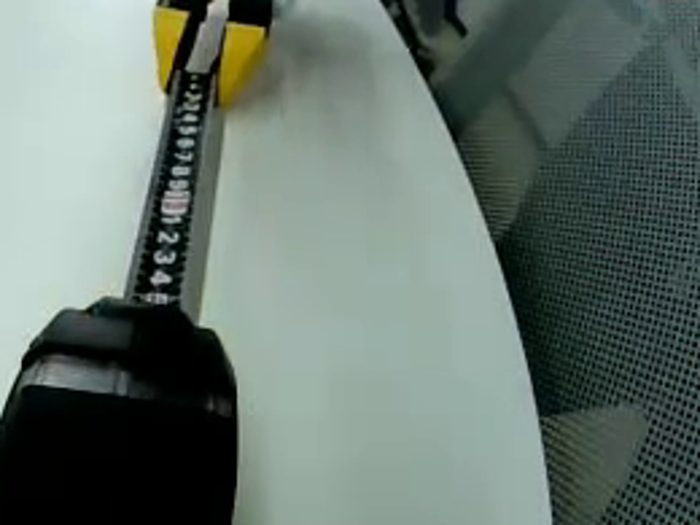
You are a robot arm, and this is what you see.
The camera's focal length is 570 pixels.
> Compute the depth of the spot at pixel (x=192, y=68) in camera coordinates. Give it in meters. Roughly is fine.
Approx. 0.32 m
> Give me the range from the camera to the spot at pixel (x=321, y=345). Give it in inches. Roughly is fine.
Approx. 9 in
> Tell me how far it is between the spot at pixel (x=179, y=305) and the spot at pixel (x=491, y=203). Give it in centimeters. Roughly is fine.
Approx. 22 cm
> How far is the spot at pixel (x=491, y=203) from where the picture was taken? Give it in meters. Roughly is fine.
Approx. 0.35 m
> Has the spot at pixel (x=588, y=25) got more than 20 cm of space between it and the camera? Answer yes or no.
Yes
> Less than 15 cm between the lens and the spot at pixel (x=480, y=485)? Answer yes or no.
No
